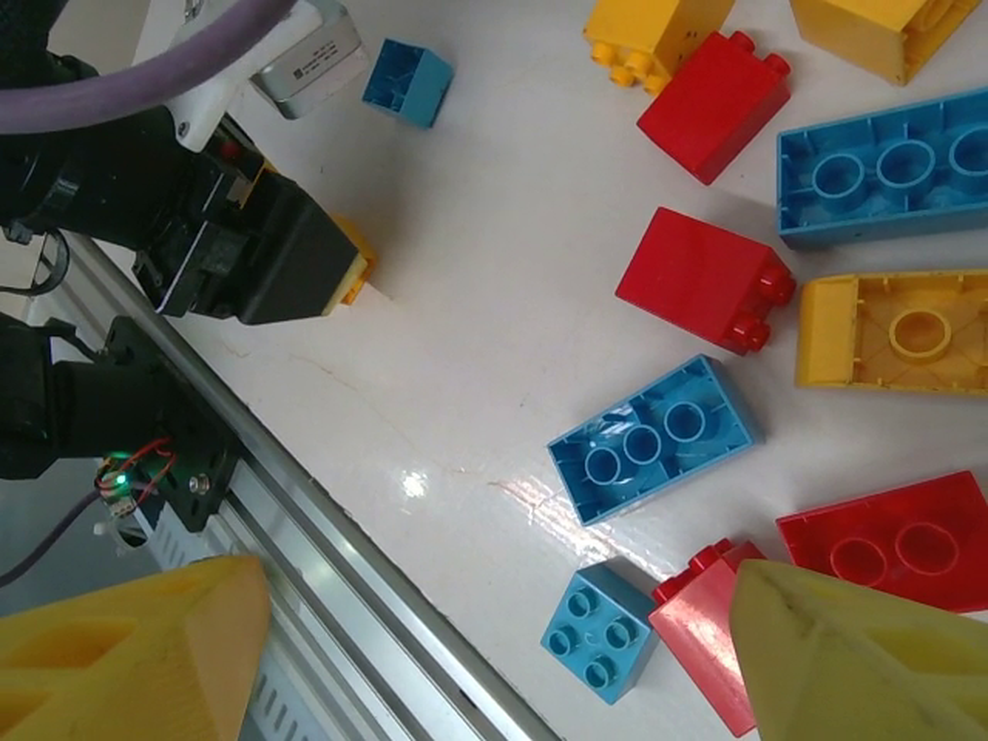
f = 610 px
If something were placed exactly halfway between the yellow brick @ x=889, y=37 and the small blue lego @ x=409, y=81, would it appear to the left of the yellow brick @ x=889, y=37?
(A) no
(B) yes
(B) yes
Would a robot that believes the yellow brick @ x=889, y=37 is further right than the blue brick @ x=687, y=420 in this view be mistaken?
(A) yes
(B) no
(B) no
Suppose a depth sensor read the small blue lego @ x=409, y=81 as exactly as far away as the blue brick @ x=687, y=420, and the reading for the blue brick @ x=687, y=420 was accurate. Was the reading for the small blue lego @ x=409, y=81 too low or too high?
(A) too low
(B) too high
(A) too low
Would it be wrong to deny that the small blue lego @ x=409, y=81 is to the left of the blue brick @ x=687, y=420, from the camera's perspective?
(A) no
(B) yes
(B) yes
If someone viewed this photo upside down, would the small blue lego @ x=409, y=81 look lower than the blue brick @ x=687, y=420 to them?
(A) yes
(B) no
(A) yes
